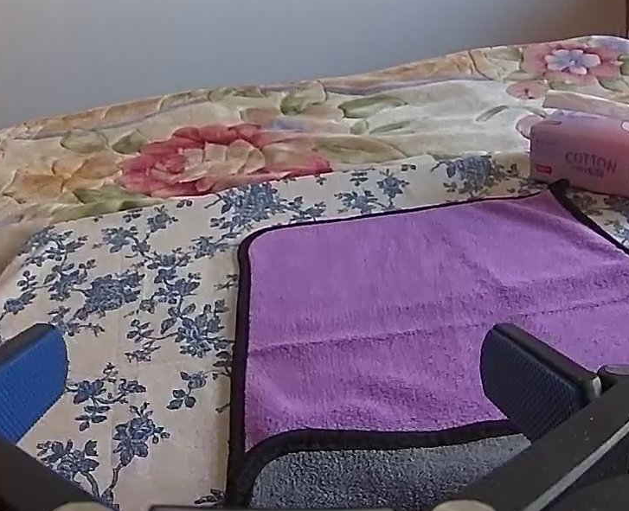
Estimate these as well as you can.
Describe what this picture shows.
A purple and grey cloth with black edging lies on a cream fabric with blue flowers, with a pink pack and a floral bedcover behind it and a gripper's blue-padded jaws in the foreground.

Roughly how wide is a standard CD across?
About 12 centimetres.

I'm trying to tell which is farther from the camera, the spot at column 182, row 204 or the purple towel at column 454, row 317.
the spot at column 182, row 204

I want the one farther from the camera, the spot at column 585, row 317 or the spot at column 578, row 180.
the spot at column 578, row 180

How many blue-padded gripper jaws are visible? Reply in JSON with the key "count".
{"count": 2}

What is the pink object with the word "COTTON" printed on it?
It is a pink pack of cotton tissues or towels.

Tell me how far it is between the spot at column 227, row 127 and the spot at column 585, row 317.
642 millimetres

